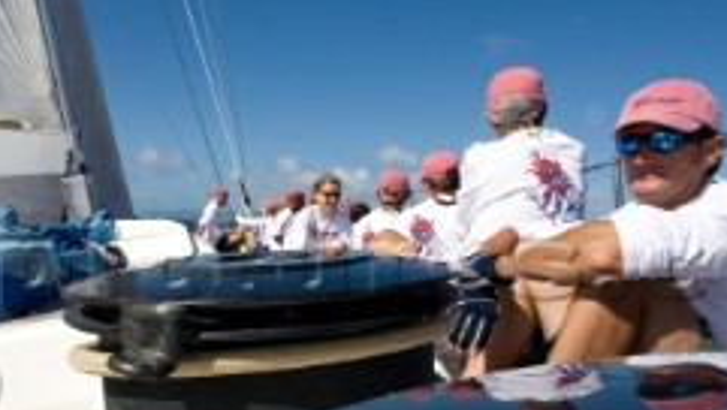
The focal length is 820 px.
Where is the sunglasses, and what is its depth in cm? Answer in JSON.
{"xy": [656, 140], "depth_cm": 158.3}
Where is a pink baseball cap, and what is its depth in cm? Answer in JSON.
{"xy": [674, 107], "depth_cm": 156.3}
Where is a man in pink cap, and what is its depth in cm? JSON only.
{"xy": [674, 245], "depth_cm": 149.7}
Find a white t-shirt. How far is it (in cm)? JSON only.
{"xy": [725, 263], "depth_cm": 150.7}
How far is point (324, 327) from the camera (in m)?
1.28
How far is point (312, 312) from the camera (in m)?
1.30
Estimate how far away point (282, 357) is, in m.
1.25
